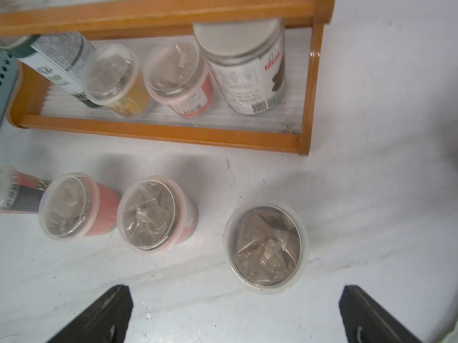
<question>I need to center on the green cup located at (266, 249). Shift left or right?</question>
<answer>Right.</answer>
<question>how far forward along the gripper's pointing direction is the green cup located at (266, 249) relative to the finger tips
Use cm.</question>
<answer>8.4 centimeters.</answer>
